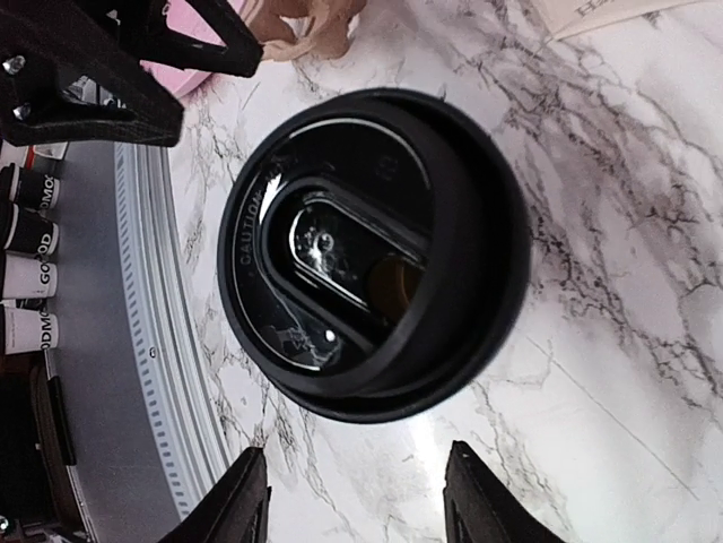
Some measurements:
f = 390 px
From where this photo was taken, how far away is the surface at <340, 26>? 8.5 inches.
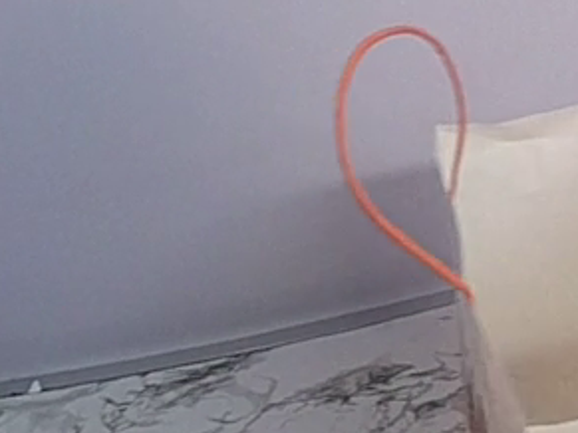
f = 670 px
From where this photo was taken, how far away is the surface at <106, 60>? 20.3 inches.
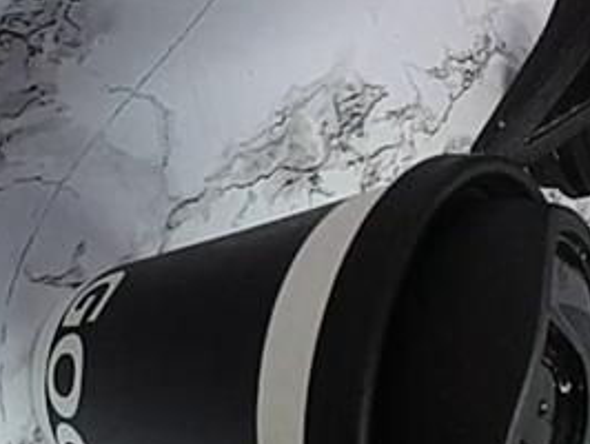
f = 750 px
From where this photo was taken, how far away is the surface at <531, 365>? 3.7 inches.
